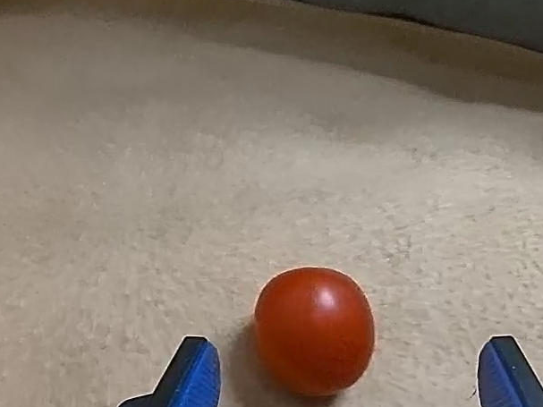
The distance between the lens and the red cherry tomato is 5.0 inches.
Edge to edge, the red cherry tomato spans 1.1 inches.
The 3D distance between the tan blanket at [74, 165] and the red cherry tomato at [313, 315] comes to 3.8 inches.
